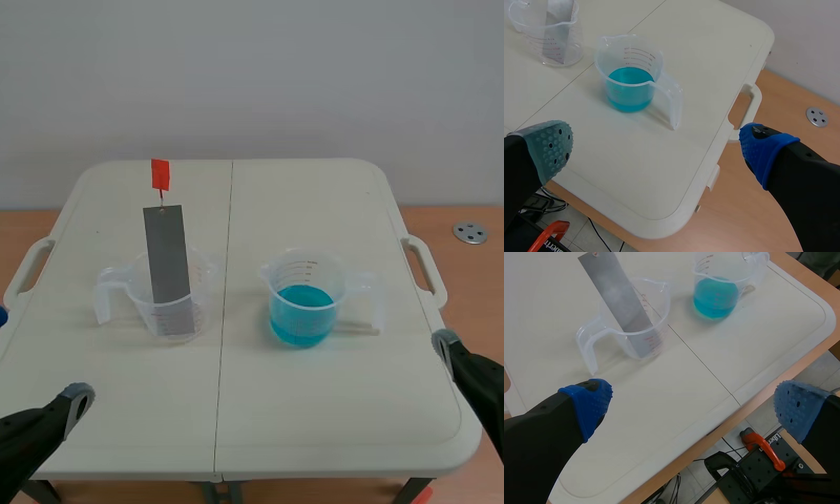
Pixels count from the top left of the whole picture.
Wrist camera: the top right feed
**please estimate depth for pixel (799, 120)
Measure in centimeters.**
69.9

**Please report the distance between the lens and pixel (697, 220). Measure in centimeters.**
48.5

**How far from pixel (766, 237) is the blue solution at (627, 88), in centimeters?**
47.5

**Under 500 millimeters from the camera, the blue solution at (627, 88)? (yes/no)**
Yes.

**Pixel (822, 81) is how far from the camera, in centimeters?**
71.8

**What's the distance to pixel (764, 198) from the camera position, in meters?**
0.532

